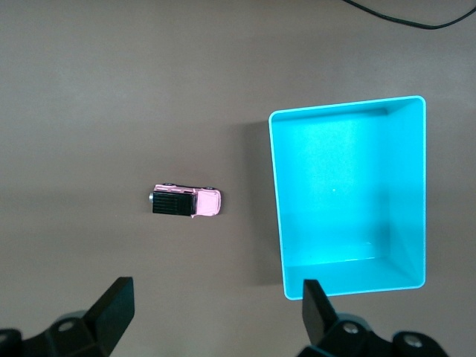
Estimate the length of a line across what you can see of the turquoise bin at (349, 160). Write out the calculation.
Actual size ≈ 25.1 cm
Edge pixels: (277, 204), (425, 191)
Apparent size = √((425 - 277)² + (204 - 191)²) = 149 px
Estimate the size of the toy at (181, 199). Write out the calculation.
Actual size ≈ 13.3 cm
Edge pixels: (149, 197), (220, 203)
Apparent size = √((220 - 149)² + (203 - 197)²) = 71 px
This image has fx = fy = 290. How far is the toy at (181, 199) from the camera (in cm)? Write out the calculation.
Distance = focal length × actual size / apparent size = 290 × 13.3 / 71 = 54.3 cm
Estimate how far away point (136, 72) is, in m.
0.528
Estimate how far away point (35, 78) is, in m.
0.533
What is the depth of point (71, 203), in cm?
57.0
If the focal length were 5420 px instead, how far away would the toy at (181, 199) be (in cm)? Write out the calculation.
Distance = focal length × actual size / apparent size = 5420 × 13.3 / 71 = 1015.3 cm
